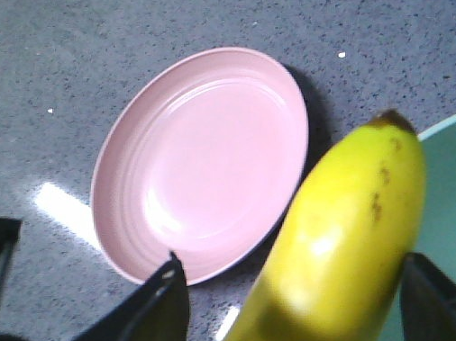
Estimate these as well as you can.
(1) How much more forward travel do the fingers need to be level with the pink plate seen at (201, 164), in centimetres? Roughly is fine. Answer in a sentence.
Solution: The forward offset of the pink plate seen at (201, 164) from the gripper's fingertips along the tool axis is 25cm.
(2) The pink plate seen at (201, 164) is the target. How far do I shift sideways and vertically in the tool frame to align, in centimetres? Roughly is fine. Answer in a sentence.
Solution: To center the pink plate seen at (201, 164) on the tool axis, the gripper moves 7cm left and 5cm down.
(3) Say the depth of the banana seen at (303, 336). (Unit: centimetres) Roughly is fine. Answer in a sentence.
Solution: From the viewpoint of this photo, the banana seen at (303, 336) is 11cm away.
